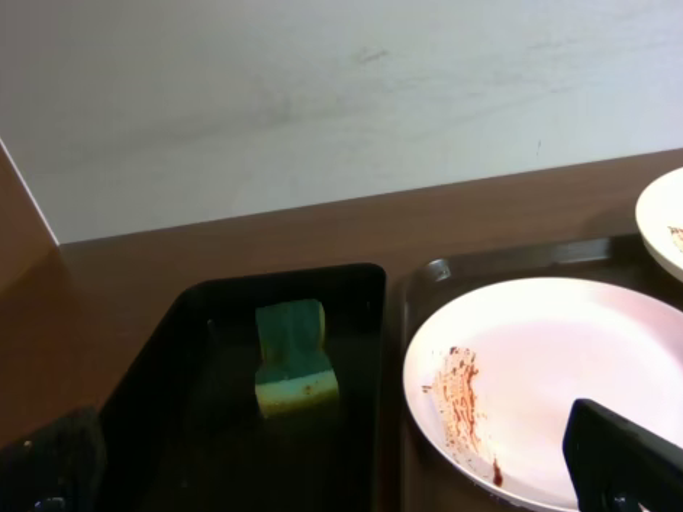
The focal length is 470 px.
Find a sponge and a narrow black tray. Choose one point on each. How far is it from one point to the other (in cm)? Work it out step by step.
Sponge: at (296, 379), depth ≈ 31.4 cm
Narrow black tray: at (209, 463), depth ≈ 30.0 cm
Difference across the image ≈ 7.5 cm
Depth difference = 31.4 − 30.0 = 1.4 cm
Straight-line distance = √(difference across the image² + depth difference²) = √(7.5² + 1.4²) = 7.6 cm
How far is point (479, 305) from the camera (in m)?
0.352
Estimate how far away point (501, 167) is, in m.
0.591
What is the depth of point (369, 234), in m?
0.533
